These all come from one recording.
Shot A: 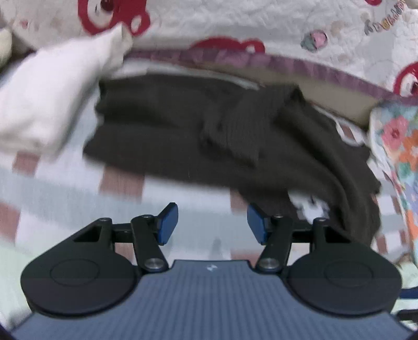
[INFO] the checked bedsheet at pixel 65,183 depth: 24.9 cm
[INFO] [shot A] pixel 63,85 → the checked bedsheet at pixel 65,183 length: 17.8 cm
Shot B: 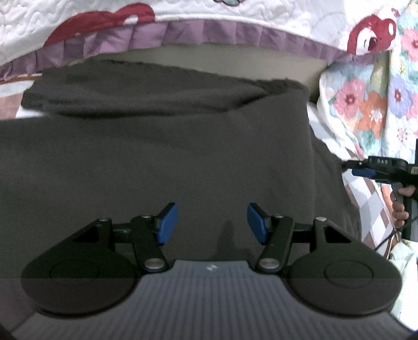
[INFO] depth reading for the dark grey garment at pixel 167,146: 21.6 cm
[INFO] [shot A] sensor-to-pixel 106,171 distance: 28.1 cm
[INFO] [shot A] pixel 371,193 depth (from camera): 41.1 cm
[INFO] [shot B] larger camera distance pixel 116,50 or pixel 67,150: pixel 116,50
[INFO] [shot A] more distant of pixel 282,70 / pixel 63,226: pixel 282,70
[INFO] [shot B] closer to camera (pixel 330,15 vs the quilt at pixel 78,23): the quilt at pixel 78,23
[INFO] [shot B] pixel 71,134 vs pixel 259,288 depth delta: 12.8 cm
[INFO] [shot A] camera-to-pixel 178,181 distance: 30.7 cm
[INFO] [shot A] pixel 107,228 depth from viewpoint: 8.4 cm
